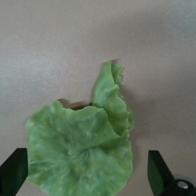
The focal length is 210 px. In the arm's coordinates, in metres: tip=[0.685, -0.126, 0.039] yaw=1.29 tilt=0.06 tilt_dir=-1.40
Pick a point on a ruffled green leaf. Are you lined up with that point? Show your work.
Ruffled green leaf: at (84, 149)
Going straight down, the gripper lands at: (90, 147)
Gap right in the image: about -0.007 m
Gap up in the image: about -0.005 m
Image right, in the arm's axes = (cos(yaw), sin(yaw)) = (cos(1.29), sin(1.29)) = (0.277, 0.961)
Image up, in the arm's axes = (-sin(yaw), cos(yaw)) = (-0.961, 0.277)
Move = gap right * image right + gap up * image up = -0.007 * (0.277, 0.961) + (-0.005) * (-0.961, 0.277) = (0.003, -0.008) m
New position = tip + move = (0.685, -0.126) + (0.003, -0.008) = (0.688, -0.134) m
Length of the move = sqrt(0.003^2 + (-0.008)^2) = 0.009 m
Lined up (within 0.02 m)? 0.009 < 0.02, so yes
